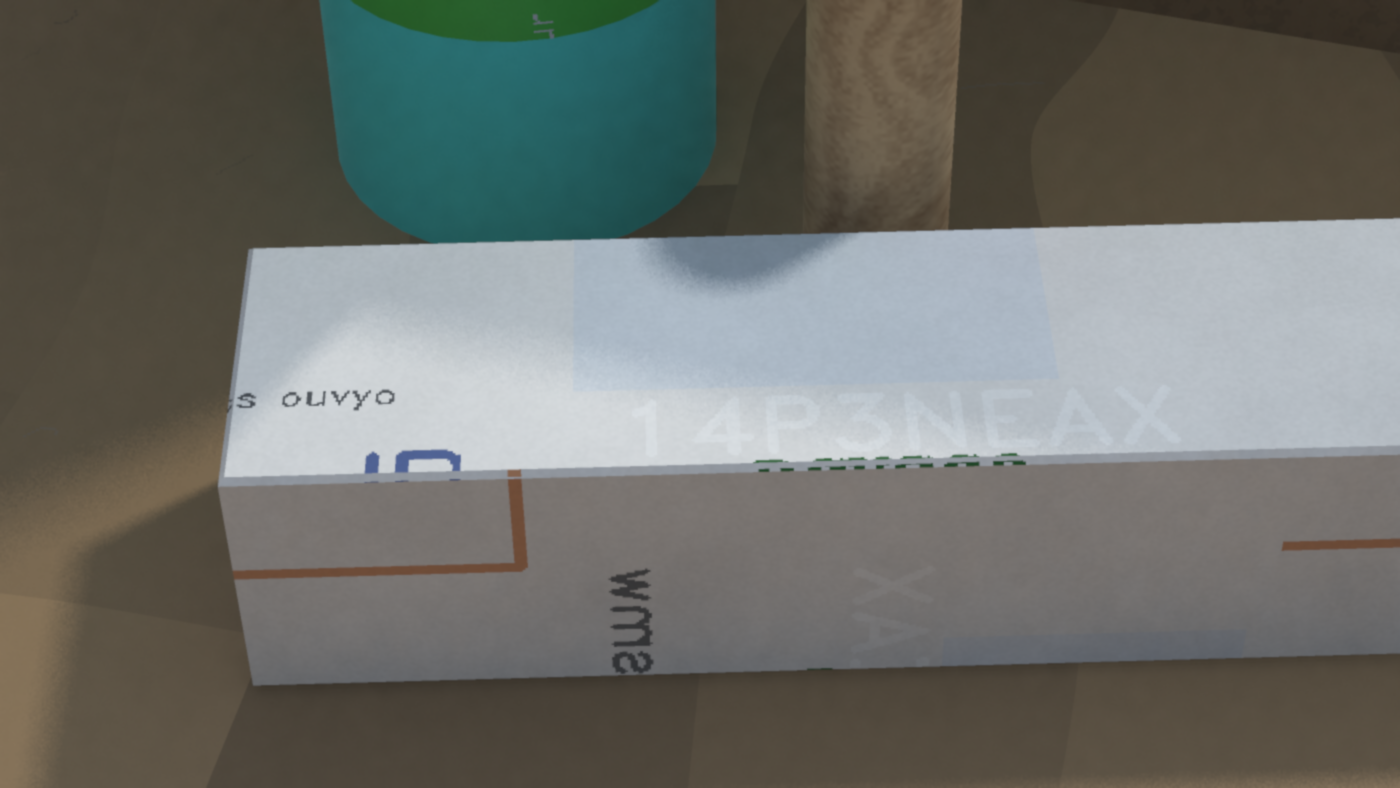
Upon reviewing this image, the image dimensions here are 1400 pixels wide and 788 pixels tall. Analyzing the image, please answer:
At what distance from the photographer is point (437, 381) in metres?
0.36

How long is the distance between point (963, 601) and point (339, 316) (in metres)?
0.09

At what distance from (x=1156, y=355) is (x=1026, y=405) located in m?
0.02

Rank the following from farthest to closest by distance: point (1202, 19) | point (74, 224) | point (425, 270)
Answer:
point (1202, 19), point (74, 224), point (425, 270)

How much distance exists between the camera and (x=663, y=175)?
1.448ft

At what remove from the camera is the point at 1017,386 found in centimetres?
36.2

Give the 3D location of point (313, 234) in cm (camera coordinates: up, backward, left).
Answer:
(2.4, -44.4, 5.9)

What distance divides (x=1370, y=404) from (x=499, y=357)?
0.11 m

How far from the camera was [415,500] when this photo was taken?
13.96 inches

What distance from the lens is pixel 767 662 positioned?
14.84 inches

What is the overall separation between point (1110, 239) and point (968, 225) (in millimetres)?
63

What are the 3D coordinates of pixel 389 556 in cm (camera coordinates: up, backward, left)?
(-2.0, -36.1, 3.9)

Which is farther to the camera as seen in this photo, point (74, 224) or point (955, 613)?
point (74, 224)

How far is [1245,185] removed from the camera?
1.476 feet

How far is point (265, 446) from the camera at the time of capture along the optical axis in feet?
1.17

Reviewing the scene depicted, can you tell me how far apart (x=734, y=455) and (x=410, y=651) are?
0.172ft

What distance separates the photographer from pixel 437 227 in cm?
43.9

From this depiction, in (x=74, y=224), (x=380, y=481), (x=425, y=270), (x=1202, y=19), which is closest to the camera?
(x=380, y=481)

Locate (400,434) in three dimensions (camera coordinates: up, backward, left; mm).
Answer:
(-5, -357, 37)

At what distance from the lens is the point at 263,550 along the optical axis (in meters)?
0.36

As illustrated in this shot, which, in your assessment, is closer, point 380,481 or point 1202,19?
point 380,481

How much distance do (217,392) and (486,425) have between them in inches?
2.93
